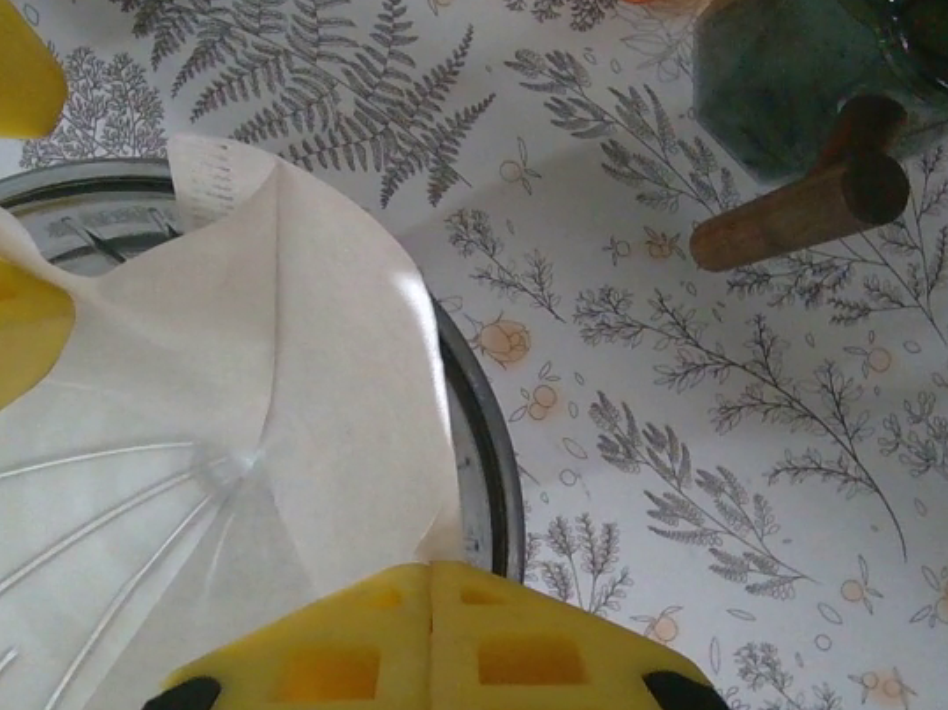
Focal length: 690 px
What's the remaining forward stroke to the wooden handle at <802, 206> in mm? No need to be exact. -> 114 millimetres forward.
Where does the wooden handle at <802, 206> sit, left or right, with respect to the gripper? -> right
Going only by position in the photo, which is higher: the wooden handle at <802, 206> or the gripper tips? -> In the photo, the wooden handle at <802, 206> appears higher than the gripper tips.
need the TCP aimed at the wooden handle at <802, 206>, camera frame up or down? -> Go up to aim at the wooden handle at <802, 206>.
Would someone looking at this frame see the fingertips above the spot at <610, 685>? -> Yes.
